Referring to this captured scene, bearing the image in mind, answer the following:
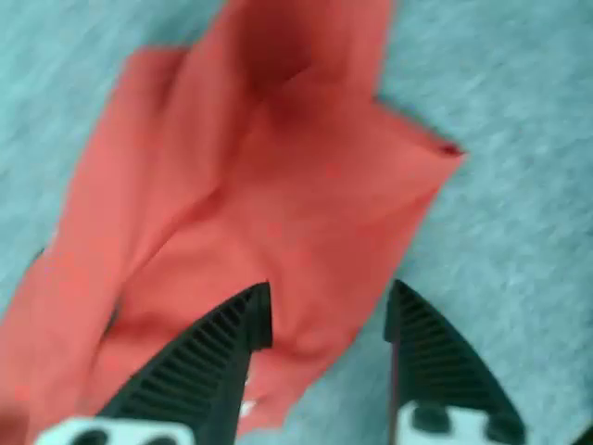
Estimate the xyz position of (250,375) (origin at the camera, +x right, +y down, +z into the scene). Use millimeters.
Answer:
(-25, 86, 238)

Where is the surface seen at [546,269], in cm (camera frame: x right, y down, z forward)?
(12.9, 2.3, 21.5)

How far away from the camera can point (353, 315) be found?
0.228 m

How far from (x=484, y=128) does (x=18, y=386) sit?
0.984 feet

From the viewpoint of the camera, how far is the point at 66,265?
23.7cm

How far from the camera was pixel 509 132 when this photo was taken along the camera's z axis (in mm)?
207

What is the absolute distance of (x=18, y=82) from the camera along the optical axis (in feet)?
0.740

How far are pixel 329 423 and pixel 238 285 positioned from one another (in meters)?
0.094

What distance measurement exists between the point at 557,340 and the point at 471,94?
13.5 cm

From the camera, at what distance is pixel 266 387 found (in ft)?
0.780

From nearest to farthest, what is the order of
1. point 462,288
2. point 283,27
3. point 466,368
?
point 466,368, point 283,27, point 462,288

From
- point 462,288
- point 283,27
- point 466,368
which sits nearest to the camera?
point 466,368

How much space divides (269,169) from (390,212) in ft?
0.221

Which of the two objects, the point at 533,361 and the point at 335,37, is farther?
the point at 533,361

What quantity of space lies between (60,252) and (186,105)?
112 mm

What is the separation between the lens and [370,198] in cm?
21.7

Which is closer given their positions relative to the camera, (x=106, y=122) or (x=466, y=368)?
(x=466, y=368)

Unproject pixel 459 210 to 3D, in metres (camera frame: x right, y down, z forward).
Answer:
(0.084, -0.007, 0.214)

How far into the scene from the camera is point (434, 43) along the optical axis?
204mm

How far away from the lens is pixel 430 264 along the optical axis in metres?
0.220

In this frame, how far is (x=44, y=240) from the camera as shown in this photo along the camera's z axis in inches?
9.34

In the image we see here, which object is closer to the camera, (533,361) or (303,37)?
(303,37)

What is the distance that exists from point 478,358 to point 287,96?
0.521 feet
